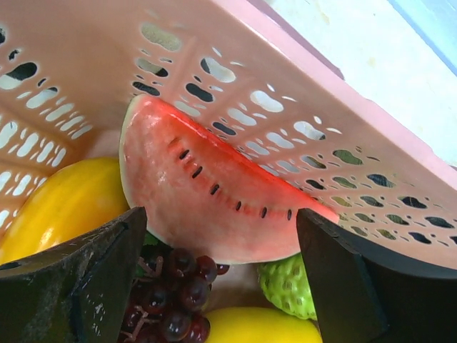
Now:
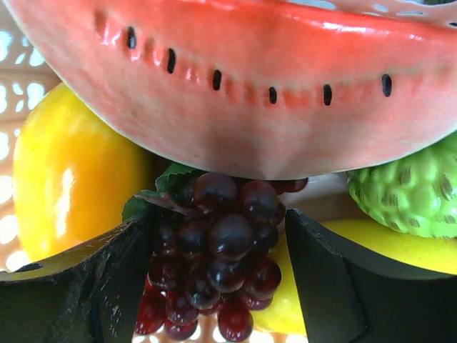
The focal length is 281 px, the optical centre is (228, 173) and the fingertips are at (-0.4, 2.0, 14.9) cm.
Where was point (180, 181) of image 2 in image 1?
[148, 251]
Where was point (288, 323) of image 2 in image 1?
out of view
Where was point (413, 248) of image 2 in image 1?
[293, 328]
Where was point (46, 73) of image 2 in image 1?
[72, 146]
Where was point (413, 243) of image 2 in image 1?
[293, 324]
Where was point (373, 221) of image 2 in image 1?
[271, 307]
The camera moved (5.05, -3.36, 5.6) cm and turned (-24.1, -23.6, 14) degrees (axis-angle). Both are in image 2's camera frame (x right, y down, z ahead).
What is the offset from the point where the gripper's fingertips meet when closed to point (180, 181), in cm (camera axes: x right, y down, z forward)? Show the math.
Match in image 1: (148, 251)
Lens distortion: small
With the camera's turn undone = (148, 251) rotated by (24.1, 23.6, -14) degrees = (273, 132)
Parallax in x = 273 - 180 = 93 px
Pixels from centre = 273 - 228 = 45 px
Depth = (focal length * move right - pixels from centre * move ahead) / parallax = (281 * 5.05 - 45 * 5.6) / 93 = (1419.05 - 252) / 93 = 1167.05 / 93 = 12.5 cm
Right of the camera = (x - centre x) * depth / focal length = (180 - 228) * 12.5 / 281 = -2.1 cm
Down from the camera = (y - centre y) * depth / focal length = (181 - 173) * 12.5 / 281 = 0.4 cm
Offset = (right, down, depth) - fingertips = (-2.1, 0.4, 12.5) - (-0.4, 2.0, 14.9) = (-1.7, -1.6, -2.4) cm
Between the fingers? no
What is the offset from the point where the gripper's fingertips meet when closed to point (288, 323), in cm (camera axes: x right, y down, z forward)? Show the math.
Match in image 1: out of view, so can't triangulate
Estimated depth ~ 14.2 cm
Right of the camera = (x - centre x) * depth / focal length = (288 - 228) * 14.2 / 281 = 3.0 cm
Down from the camera = (y - centre y) * depth / focal length = (323 - 173) * 14.2 / 281 = 7.6 cm
Offset = (right, down, depth) - fingertips = (3.0, 7.6, 14.2) - (-0.4, 2.0, 14.9) = (3.4, 5.6, -0.7) cm
Between the fingers? no
